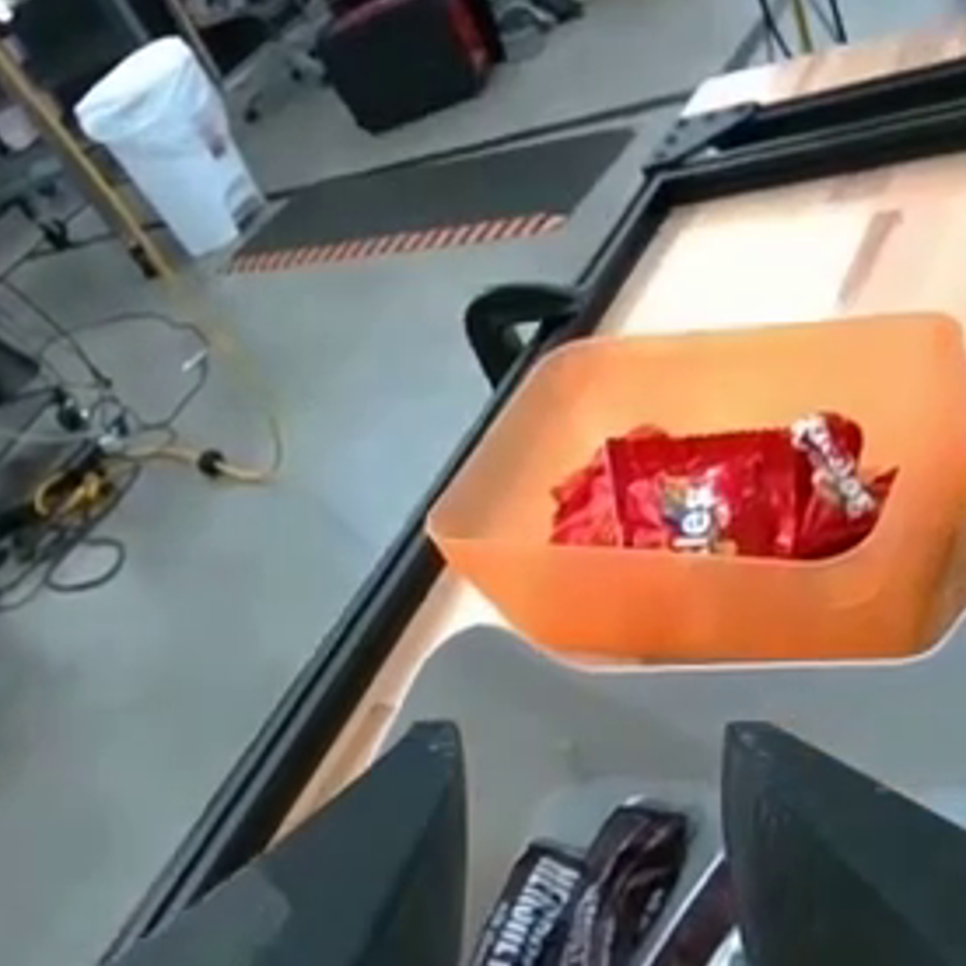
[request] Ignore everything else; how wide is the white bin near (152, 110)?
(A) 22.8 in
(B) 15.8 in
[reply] (B)
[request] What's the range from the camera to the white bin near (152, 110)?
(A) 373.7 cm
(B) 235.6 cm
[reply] (A)
